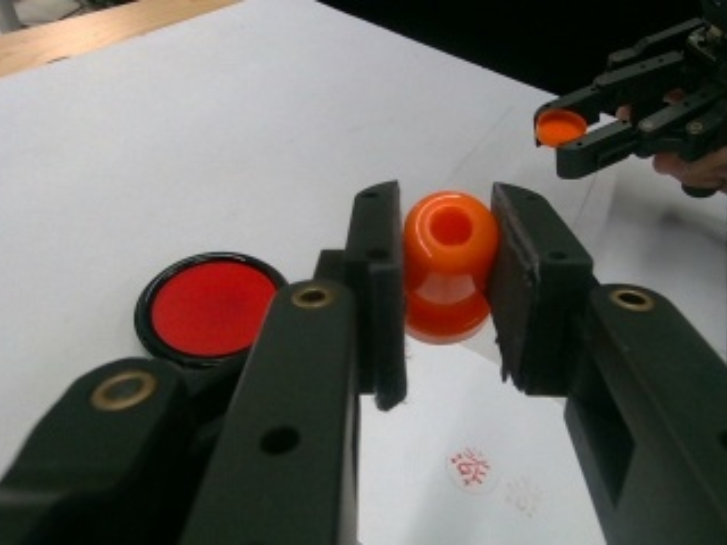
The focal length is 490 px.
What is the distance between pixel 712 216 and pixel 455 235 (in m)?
0.359

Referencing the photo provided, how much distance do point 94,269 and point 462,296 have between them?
0.215 meters

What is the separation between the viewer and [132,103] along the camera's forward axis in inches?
14.07

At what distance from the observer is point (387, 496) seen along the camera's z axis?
7.57 inches

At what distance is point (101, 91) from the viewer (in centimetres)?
36.2

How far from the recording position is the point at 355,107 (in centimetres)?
39.6

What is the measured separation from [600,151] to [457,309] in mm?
192

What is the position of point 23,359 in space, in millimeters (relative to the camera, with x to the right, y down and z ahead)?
(-139, 36, 217)

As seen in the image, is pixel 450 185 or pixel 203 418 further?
pixel 450 185

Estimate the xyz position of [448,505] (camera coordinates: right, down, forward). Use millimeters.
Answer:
(34, 92, 191)

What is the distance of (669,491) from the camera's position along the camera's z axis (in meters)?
0.048

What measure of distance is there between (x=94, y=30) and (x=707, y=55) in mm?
485

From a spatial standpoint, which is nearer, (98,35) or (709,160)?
(709,160)

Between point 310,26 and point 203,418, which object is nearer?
point 203,418

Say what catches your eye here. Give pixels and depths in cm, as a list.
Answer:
- orange stamp (448, 266): 9.6 cm

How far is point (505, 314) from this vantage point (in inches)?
3.58

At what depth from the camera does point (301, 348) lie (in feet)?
0.211

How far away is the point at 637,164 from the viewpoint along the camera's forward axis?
394mm
